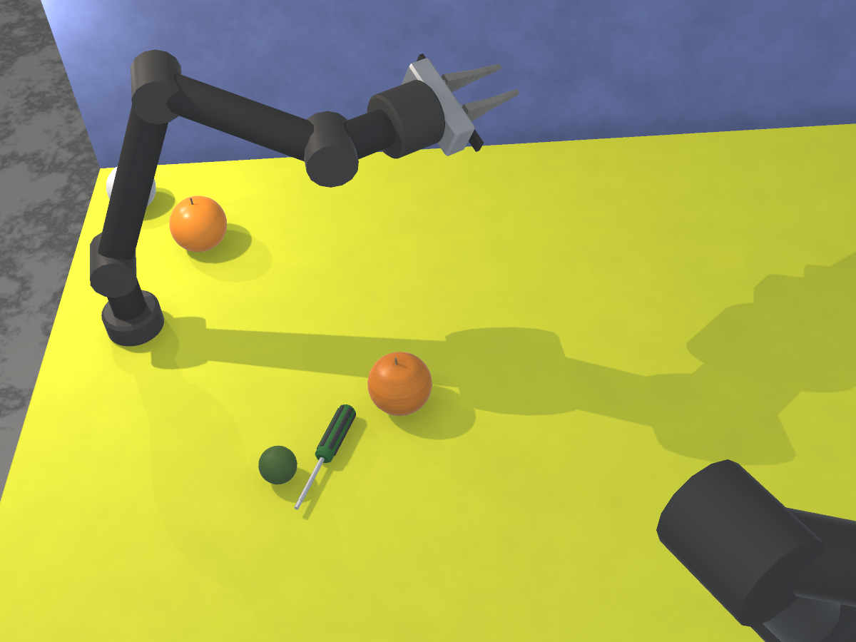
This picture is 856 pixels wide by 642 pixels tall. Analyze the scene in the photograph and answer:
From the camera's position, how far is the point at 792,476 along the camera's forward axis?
1.42m

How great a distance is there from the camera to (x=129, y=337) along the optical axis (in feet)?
5.34

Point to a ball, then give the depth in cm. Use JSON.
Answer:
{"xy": [277, 464], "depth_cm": 144.6}

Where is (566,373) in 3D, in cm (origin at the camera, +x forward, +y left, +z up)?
(154.8, -16.1, -6.1)

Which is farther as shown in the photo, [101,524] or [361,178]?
[361,178]

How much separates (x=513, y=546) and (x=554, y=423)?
17.0cm

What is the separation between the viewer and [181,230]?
171.0 centimetres

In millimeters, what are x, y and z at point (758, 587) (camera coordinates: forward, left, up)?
(861, -215, -173)

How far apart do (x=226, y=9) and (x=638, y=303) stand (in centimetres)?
65.7

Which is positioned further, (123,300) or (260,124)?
(123,300)

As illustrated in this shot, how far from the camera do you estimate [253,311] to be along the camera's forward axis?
1.67m

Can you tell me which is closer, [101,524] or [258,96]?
[101,524]

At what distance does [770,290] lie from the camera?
1609 millimetres

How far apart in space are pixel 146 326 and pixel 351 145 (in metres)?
0.41

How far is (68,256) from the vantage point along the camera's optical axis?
2.99m

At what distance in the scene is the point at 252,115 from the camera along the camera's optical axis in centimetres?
138.7

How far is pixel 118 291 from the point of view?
1.58 meters

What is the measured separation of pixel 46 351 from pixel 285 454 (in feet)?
1.29
